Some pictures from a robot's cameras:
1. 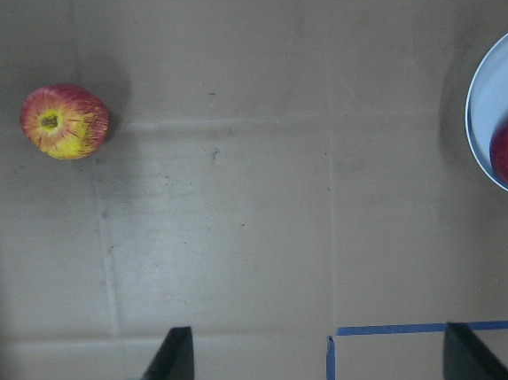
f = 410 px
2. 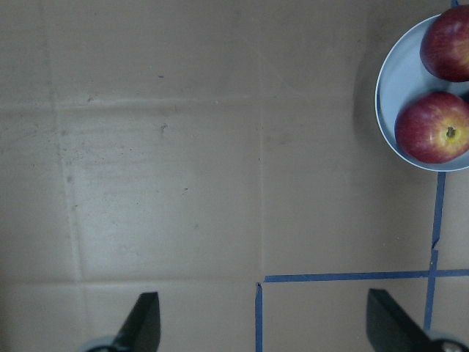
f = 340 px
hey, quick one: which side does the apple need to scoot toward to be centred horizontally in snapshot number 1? right
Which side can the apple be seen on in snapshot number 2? right
